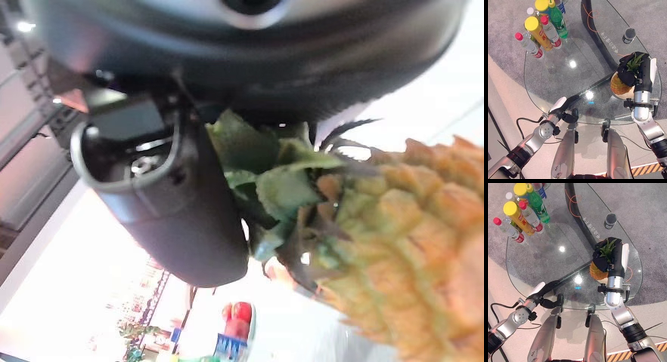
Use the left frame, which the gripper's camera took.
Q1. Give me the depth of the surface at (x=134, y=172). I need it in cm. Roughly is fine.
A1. about 6 centimetres

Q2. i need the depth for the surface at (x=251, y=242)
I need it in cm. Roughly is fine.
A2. about 10 centimetres

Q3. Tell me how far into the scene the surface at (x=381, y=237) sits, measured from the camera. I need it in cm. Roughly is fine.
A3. about 7 centimetres

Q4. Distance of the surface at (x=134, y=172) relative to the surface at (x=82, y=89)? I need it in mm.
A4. about 23 millimetres

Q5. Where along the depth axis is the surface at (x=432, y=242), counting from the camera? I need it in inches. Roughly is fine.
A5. about 3 inches

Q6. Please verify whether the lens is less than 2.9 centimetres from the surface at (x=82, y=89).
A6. no

